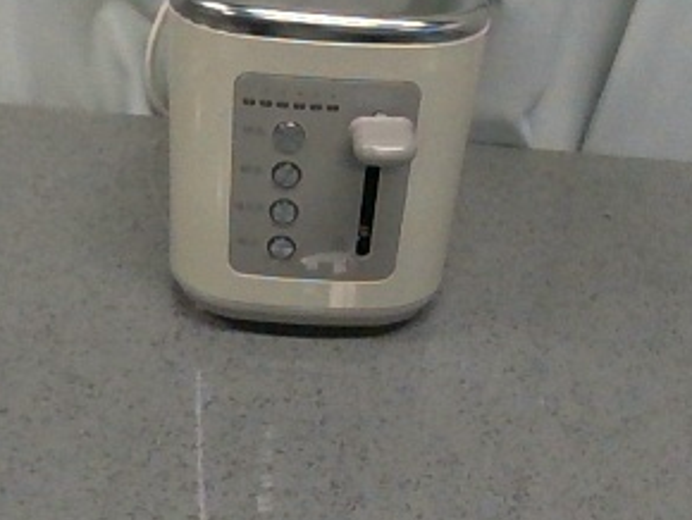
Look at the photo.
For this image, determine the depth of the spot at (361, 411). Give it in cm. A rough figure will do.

Approximately 47 cm.

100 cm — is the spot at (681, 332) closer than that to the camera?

yep

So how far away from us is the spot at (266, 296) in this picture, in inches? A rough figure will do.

Looks like 19 in.

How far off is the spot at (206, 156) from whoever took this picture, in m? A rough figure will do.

Depth: 0.45 m.

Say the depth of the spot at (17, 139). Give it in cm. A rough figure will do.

I'd say 69 cm.

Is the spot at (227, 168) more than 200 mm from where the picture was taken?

yep

